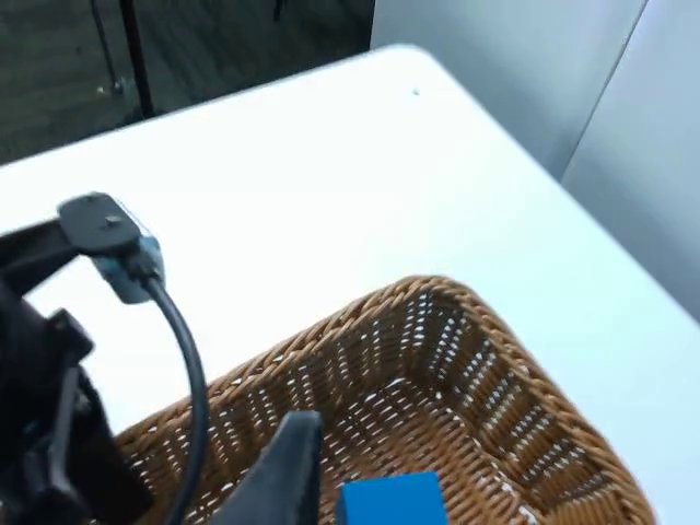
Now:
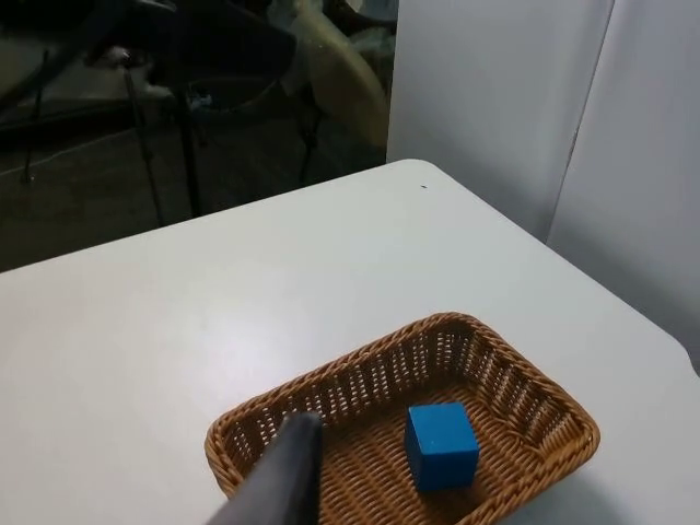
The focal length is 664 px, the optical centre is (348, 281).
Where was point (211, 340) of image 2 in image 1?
[123, 322]
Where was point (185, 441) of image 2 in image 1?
hidden
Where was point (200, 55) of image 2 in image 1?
moved
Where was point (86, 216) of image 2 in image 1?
[25, 51]
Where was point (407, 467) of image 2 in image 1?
out of view
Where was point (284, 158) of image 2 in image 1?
out of view
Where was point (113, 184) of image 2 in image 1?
[56, 11]
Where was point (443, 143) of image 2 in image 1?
[446, 23]
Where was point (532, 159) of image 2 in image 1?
[560, 65]
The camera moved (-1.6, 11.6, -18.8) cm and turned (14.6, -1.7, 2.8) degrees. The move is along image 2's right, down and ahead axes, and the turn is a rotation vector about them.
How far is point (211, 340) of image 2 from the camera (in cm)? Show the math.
In image 1: (123, 322)
Lens distortion: small
Corrected for the turn = (123, 322) rotated by (-14.6, 1.7, -2.8) degrees = (140, 508)
Parallax in y = 508 − 340 = 168 px
Pixels from centre = 508 − 281 = 227 px
Depth = (focal length × move down − pixels from centre × move ahead) ÷ parallax = (664 × 11.6 − 227 × (-18.8)) ÷ 168 = (7702.4 − (-4267.6)) ÷ 168 = 11970 ÷ 168 = 71.2 cm
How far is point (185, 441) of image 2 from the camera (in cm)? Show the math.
In image 1: hidden, so can't triangulate
Estimated depth ≈ 61.1 cm
